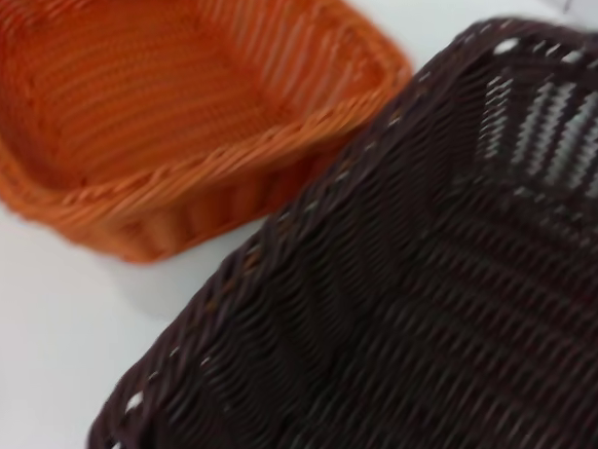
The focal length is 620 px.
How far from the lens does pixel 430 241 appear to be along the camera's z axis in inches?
11.83

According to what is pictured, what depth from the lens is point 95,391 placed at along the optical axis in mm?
267

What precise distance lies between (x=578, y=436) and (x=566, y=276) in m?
0.075

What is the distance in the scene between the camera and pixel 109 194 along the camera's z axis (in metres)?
0.234

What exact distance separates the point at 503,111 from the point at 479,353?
112mm

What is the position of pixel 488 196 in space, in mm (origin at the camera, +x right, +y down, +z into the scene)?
(96, -14, 317)

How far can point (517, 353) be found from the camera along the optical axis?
0.881ft

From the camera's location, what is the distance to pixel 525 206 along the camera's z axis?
0.315 m

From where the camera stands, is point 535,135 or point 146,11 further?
point 146,11

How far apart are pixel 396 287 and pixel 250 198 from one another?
0.262ft

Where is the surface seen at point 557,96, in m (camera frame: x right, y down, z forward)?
(0.114, -0.057, 0.278)

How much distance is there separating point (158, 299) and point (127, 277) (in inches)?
0.80

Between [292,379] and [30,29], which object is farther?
[30,29]

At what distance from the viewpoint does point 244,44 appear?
388 mm

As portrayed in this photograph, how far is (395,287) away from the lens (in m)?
0.286

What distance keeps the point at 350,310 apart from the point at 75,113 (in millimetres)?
206

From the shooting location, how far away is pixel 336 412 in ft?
0.830

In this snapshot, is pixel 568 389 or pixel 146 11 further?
pixel 146 11

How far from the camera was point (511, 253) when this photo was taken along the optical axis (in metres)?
0.299

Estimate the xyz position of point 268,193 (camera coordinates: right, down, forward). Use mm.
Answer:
(-15, -15, 299)

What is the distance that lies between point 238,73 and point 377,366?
0.211m
